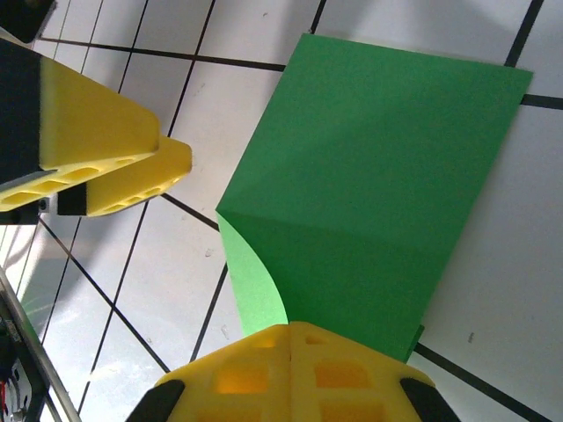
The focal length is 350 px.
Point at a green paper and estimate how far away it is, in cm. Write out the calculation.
Position in the image: (345, 207)
Endpoints: (250, 142), (459, 234)
Size in pixels = sqrt((459 - 250)^2 + (234 - 142)^2) = 228 px
Real size: about 9.7 cm
Distance from the camera = focal length * real size / size in pixels = 350 * 9.7 / 228 = 14.9 cm
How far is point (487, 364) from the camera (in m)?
0.120
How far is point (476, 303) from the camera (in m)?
0.125
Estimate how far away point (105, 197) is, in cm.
17.9
